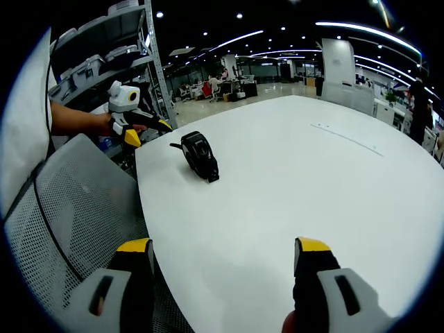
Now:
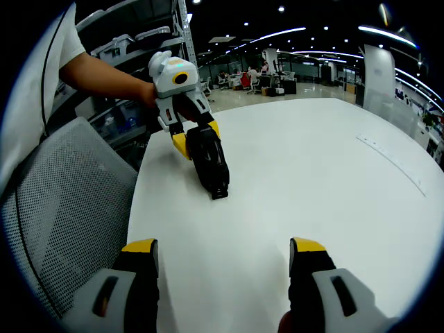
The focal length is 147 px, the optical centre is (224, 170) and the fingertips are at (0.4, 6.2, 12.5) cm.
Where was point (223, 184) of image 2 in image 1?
[214, 170]
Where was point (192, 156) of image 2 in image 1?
[188, 155]
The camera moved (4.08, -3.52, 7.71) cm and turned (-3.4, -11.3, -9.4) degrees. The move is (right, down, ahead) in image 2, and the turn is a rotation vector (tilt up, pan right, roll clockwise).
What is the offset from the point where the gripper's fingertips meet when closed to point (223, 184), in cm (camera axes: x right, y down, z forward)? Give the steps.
Match in image 1: (214, 170)
Lens distortion: small
Corrected for the turn = (214, 170) rotated by (3.4, 11.3, 9.4) degrees = (244, 162)
Disparity in y = 162 - 184 = -22 px
Pixels from centre = 162 - 170 = -8 px
Depth = (focal length · move down - pixels from centre · move ahead) / disparity = (147 · (-3.52) - (-8) · 7.71) / (-22) = (-517.44 - (-61.68)) / (-22) = -455.76 / (-22) = 20.7 cm
Right of the camera = (x - centre x) · depth / focal length = (223 - 224) · 20.7 / 147 = -0.1 cm
Down from the camera = (y - centre y) · depth / focal length = (184 - 170) · 20.7 / 147 = 2.0 cm
Offset = (right, down, depth) - fingertips = (-0.1, 2.0, 20.7) - (0.4, 6.2, 12.5) = (-0.5, -4.2, 8.2) cm
Between the fingers? no
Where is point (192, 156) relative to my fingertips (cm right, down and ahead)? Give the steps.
Match in image 1: (188, 155)
Lens distortion: small
Corrected for the turn = (188, 155) rotated by (3.4, 11.3, 9.4) degrees = (221, 143)
Disparity in x = 221 - 192 = 29 px
Pixels from centre = 221 - 224 = -3 px
Depth = (focal length · move right - pixels from centre · move ahead) / disparity = (147 · 4.08 - (-3) · 7.71) / 29 = (599.76 - (-23.13)) / 29 = 622.89 / 29 = 21.5 cm
Right of the camera ≈ -4.8 cm
Down from the camera ≈ -2.2 cm
Offset = (right, down, depth) - fingertips = (-4.8, -2.2, 21.5) - (0.4, 6.2, 12.5) = (-5.2, -8.4, 9.0) cm
Between the fingers? no
